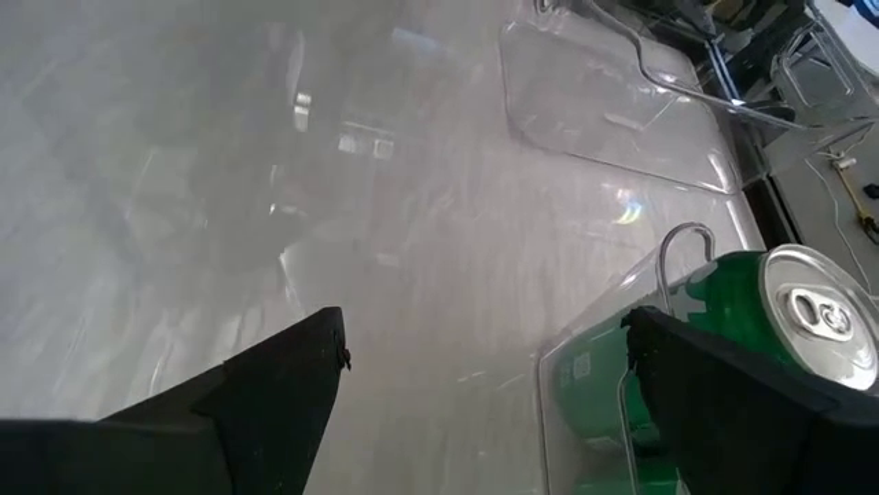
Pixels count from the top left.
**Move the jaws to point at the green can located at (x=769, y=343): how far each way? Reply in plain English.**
0.09 meters to the right and 0.02 meters down.

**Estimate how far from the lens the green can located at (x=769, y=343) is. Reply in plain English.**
Maybe 0.14 meters.

